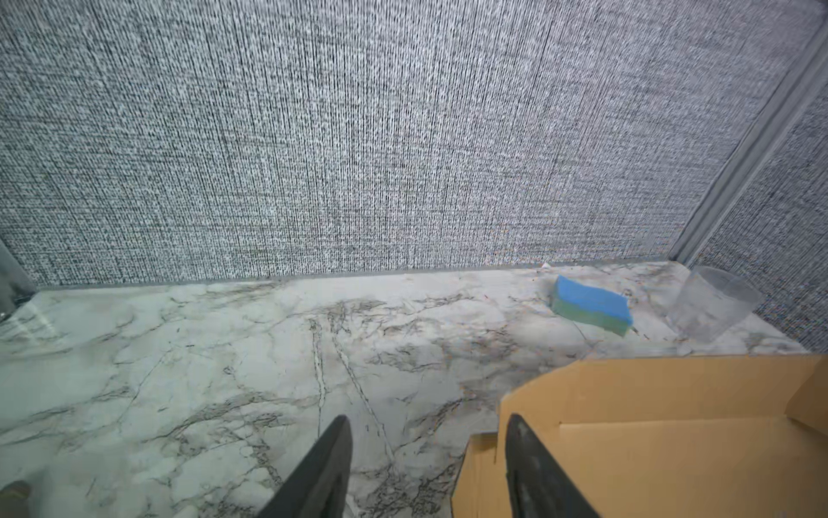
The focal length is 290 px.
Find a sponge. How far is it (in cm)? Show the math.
Position in the image: (596, 306)
Edges: (587, 323), (598, 288)
Span in pixels = √((598 − 587)² + (323 − 288)²) = 37 px
True span ≈ 6.0 cm
Distance = focal length × true span / span in pixels = 290 × 6.0 / 37 = 47.0 cm
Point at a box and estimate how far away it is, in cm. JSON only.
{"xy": [668, 436], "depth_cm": 18.0}
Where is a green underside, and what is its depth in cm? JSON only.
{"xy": [565, 308], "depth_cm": 45.0}
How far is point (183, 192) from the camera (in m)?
0.392
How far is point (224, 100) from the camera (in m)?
0.349
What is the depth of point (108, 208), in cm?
37.8
